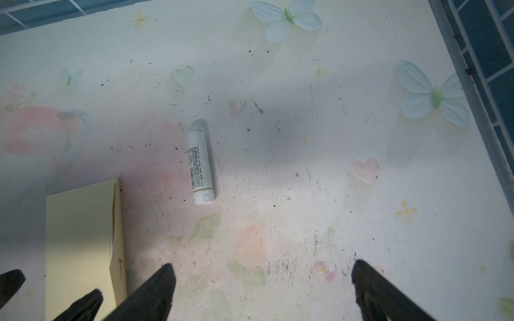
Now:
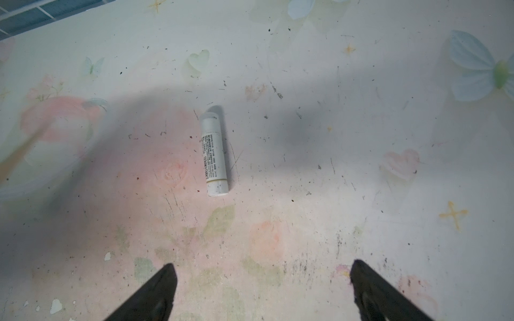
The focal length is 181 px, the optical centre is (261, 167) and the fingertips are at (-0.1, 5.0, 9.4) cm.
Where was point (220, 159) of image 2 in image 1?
[206, 169]
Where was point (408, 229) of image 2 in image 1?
[372, 226]
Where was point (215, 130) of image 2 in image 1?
[201, 142]
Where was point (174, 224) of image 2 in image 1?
[160, 234]
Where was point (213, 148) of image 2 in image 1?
[199, 159]
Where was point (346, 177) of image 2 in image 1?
[320, 183]
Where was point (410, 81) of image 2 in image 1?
[369, 101]
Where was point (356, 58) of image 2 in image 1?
[325, 80]
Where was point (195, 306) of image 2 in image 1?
[182, 313]
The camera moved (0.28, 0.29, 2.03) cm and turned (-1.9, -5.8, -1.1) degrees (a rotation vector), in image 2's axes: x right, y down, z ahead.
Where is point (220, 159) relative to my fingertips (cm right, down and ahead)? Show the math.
In image 1: (206, 169)
Lens distortion: small
Corrected for the turn = (206, 169) rotated by (1.9, 5.8, 1.1) degrees = (225, 162)
Shift in x = 225 - 220 = 5 px, too small to triangulate
Estimated depth ≈ 21.9 cm
Right of the camera = (x - centre x) * depth / focal length = (220 - 261) * 21.9 / 181 = -5.0 cm
Down from the camera = (y - centre y) * depth / focal length = (159 - 167) * 21.9 / 181 = -1.0 cm
From the fingertips = (right, down, depth) - fingertips = (-5.0, -1.0, 21.9) - (-0.1, 5.0, 9.4) = (-4.9, -6.0, 12.5) cm
Between the fingers? no
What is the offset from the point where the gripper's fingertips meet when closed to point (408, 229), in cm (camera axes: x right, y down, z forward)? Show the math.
In image 1: (372, 226)
Lens distortion: small
Corrected for the turn = (372, 226) rotated by (1.9, 5.8, 1.1) degrees = (396, 226)
Shift in x = 396 - 408 = -12 px
Pixels from centre = 396 - 261 = 135 px
Depth = (focal length * move right - pixels from centre * move ahead) / shift = (181 * 0.28 - 135 * 2.03) / (-12) = (50.68 - 274.05) / (-12) = -223.37 / (-12) = 18.6 cm
Right of the camera ≈ 15.1 cm
Down from the camera ≈ 5.9 cm
From the fingertips = (right, down, depth) - fingertips = (15.1, 5.9, 18.6) - (-0.1, 5.0, 9.4) = (15.2, 0.9, 9.2) cm
Between the fingers? no
